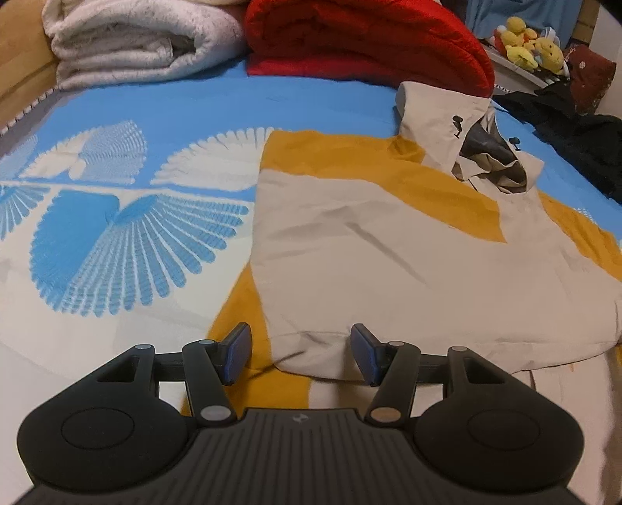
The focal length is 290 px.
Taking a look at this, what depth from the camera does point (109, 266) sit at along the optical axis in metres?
0.232

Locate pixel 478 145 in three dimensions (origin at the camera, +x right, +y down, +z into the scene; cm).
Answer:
(25.9, -16.8, 34.7)

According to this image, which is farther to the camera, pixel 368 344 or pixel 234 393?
pixel 234 393

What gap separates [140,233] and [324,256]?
0.185 m

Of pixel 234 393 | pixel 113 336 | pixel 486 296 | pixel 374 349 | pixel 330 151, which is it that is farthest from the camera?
pixel 330 151

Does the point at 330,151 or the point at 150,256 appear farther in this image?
the point at 330,151

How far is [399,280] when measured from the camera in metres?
0.224

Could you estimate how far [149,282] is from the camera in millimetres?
229

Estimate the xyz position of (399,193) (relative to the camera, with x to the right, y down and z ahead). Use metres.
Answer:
(0.096, -0.065, 0.273)

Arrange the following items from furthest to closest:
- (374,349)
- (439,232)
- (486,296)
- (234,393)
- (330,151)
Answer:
(330,151), (439,232), (486,296), (234,393), (374,349)

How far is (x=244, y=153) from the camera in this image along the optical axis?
1.134 feet

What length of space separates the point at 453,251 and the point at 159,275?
0.891 ft

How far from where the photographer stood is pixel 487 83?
0.464 m

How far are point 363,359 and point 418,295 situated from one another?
12.4 centimetres

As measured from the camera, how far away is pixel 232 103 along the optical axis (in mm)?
433

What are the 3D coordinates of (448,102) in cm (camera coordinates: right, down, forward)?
(23.6, -25.5, 37.8)

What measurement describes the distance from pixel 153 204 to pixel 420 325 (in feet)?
0.943

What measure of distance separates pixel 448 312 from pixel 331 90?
0.474 metres

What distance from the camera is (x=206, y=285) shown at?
0.234 metres

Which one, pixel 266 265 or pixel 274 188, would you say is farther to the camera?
pixel 274 188

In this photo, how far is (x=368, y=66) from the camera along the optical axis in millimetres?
500

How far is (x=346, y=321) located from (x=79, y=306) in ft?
0.776

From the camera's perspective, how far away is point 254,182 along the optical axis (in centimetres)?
31.4
